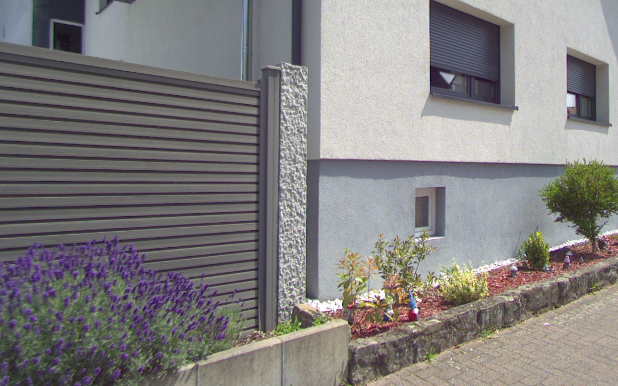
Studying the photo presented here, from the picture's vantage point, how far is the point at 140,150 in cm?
294

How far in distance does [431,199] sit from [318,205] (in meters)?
1.91

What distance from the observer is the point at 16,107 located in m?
2.55

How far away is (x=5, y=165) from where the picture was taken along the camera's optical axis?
8.43ft

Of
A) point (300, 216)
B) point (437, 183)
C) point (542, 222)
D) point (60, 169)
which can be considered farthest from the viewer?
point (542, 222)

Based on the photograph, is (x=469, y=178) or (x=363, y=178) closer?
(x=363, y=178)

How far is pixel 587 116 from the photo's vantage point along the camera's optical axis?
28.9 ft

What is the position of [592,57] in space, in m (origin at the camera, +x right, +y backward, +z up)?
(5.53, -8.49, 2.52)

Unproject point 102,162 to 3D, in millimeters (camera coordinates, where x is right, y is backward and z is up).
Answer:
(-1181, -2828, 177)

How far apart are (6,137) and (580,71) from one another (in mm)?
9186

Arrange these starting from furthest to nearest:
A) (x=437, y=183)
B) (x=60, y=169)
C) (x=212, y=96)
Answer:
(x=437, y=183) > (x=212, y=96) > (x=60, y=169)

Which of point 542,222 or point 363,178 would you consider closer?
point 363,178

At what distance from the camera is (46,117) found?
2.66 metres

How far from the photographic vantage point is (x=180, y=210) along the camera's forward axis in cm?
308

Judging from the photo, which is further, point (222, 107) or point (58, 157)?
point (222, 107)

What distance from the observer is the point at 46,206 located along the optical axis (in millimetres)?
2692

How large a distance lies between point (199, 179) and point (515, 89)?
17.3ft

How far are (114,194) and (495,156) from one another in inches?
199

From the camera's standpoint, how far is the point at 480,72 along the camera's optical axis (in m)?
6.42

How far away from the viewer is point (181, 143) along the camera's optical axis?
3.07 meters

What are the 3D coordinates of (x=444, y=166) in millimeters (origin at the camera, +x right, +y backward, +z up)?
(1666, -5633, 313)

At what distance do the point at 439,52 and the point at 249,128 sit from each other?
348 centimetres

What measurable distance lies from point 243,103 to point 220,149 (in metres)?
0.36
